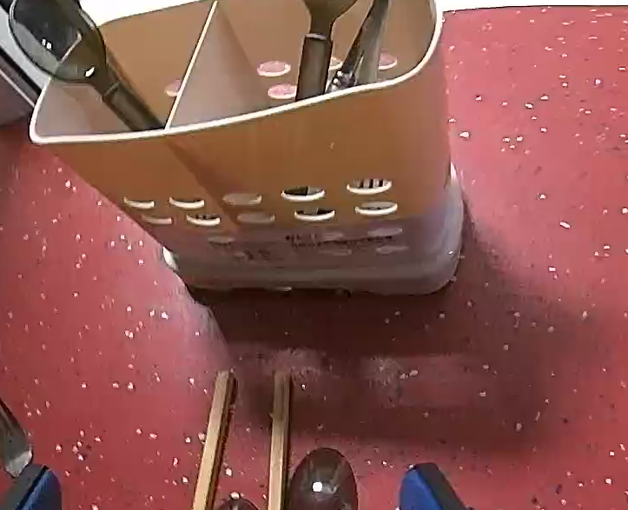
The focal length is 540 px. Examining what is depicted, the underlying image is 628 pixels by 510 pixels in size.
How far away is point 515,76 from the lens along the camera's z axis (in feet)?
0.98

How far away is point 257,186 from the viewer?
7.31 inches

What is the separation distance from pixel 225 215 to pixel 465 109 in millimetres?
167

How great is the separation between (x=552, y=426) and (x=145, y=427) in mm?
193

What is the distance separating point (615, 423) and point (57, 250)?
0.34m

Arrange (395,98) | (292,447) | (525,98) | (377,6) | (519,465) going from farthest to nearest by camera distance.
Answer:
1. (525,98)
2. (292,447)
3. (519,465)
4. (377,6)
5. (395,98)

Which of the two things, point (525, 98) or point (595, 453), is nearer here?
point (595, 453)

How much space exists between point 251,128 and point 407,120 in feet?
0.15

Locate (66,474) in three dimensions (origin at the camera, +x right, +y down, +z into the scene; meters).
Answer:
(-0.131, 0.116, 0.246)

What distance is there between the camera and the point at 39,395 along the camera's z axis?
27.7 centimetres

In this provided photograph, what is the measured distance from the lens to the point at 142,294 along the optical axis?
29.2 cm

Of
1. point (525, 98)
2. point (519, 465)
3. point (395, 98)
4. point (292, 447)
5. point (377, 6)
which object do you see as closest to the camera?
point (395, 98)

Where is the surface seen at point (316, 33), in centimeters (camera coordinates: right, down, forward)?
(0.3, -8.3, 18.9)

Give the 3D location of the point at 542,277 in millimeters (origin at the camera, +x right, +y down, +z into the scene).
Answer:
(107, 7, 235)

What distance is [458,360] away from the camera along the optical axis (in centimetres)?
22.7

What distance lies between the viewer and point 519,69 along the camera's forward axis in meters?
0.30

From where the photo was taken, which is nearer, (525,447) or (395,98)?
(395,98)

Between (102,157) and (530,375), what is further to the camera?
(530,375)

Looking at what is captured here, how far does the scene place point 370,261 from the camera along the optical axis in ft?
0.75

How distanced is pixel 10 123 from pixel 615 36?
1.666 feet

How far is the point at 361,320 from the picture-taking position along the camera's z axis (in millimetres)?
248

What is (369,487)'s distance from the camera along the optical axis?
20.9cm

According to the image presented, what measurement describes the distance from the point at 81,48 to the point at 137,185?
0.217 ft
